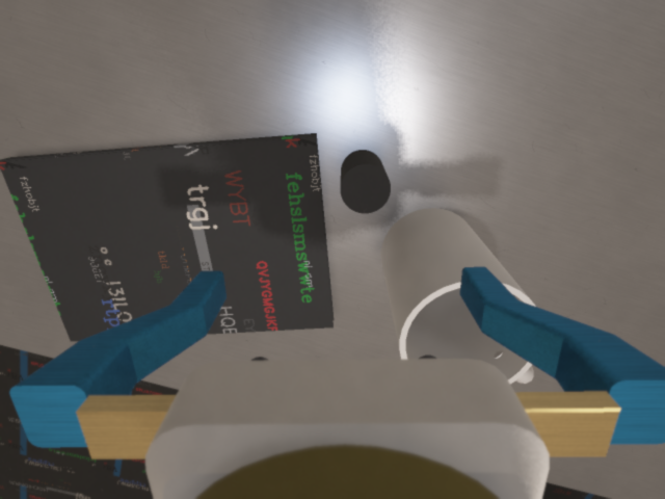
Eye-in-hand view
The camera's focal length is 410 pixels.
depth at the book at (178,227): 11 inches.
depth at the mug at (432,270): 8 inches.
depth at the cylinder at (364,182): 9 inches.
